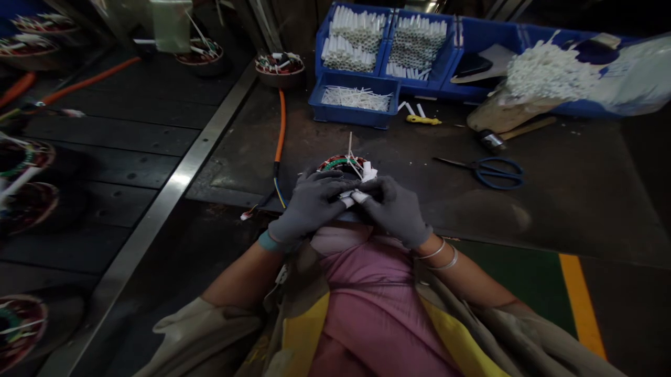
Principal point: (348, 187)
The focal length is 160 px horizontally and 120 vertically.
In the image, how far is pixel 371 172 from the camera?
0.300 metres

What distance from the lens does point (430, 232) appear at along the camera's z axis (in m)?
0.244

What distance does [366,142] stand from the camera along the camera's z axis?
1.308 feet

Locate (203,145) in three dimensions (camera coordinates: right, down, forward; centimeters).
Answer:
(-33.3, -12.7, 37.7)

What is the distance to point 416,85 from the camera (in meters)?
0.396

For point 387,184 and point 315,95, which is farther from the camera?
point 315,95

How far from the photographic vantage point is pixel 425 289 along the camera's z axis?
236mm

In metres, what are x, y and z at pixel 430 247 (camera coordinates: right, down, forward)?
(0.120, 0.117, 0.238)

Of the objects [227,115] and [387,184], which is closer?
[387,184]

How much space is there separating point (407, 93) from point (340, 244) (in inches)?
22.11

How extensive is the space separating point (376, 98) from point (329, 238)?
19.54 inches

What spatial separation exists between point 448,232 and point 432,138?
0.292 m

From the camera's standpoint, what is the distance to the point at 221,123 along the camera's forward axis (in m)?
0.396

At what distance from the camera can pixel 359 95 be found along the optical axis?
15.92 inches

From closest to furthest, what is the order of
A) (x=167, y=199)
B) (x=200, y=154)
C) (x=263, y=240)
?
(x=263, y=240)
(x=167, y=199)
(x=200, y=154)

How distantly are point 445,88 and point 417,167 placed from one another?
0.271 meters

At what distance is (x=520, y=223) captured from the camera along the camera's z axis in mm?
345

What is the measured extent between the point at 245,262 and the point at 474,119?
61.0 centimetres

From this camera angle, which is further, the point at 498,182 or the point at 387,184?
the point at 498,182

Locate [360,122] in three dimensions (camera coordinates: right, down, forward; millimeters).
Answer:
(28, -206, 395)

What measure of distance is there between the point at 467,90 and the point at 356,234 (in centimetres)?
56.1

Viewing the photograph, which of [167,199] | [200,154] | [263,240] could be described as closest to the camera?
[263,240]

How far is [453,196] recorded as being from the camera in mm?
355
